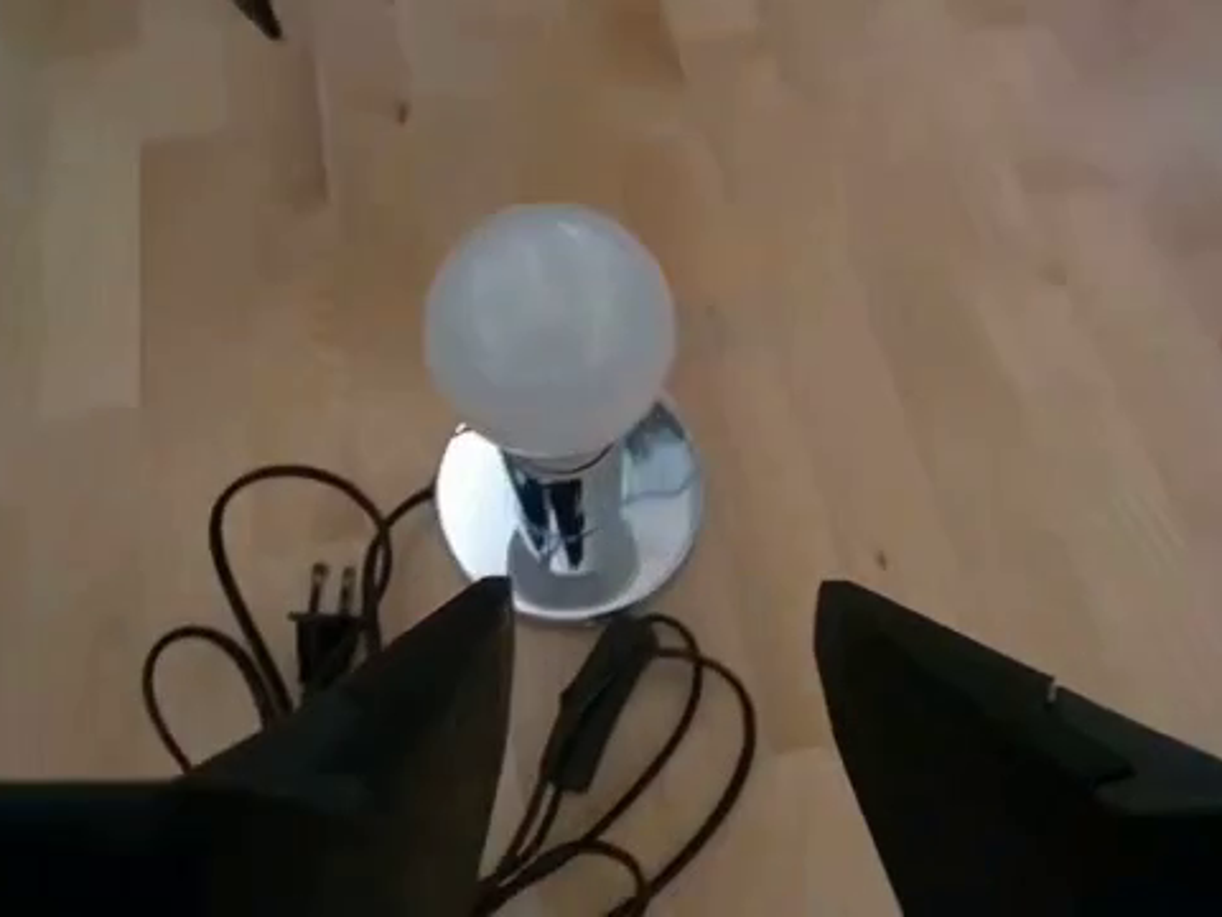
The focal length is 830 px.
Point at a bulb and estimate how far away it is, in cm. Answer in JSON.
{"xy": [546, 304], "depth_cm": 17.6}
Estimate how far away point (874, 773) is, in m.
0.087
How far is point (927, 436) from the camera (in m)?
0.317
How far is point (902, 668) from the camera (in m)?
0.080
